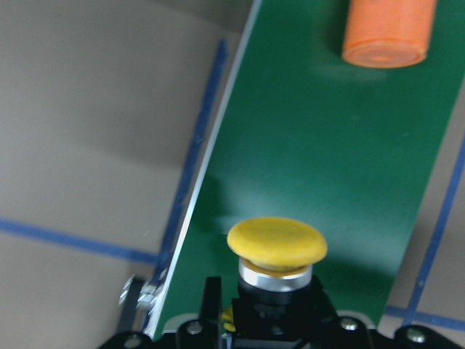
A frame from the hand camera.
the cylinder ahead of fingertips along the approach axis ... 0.027 meters
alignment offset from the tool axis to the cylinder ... right 0.066 meters, up 0.129 meters
